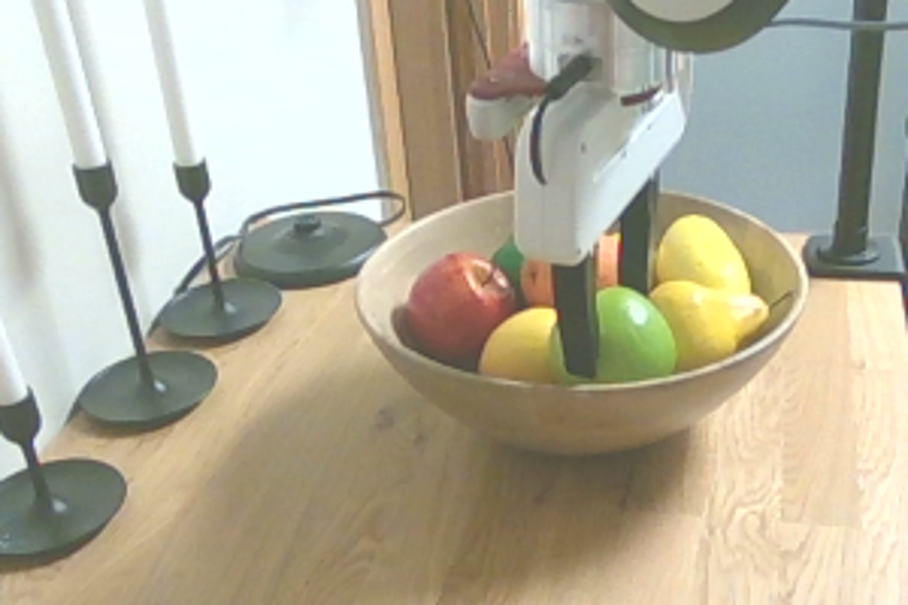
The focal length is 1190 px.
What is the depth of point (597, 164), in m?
0.637
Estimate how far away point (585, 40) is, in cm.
61.7
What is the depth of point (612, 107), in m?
0.635
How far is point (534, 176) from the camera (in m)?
0.608
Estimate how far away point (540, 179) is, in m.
0.607
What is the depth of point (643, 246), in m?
0.763
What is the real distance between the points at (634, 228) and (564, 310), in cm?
9.5
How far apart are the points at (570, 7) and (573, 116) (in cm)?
5.6
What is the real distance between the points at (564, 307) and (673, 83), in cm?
15.9
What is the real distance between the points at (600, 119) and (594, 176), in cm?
3.0
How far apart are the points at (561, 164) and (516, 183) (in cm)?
2.8
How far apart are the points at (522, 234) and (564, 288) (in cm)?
7.0
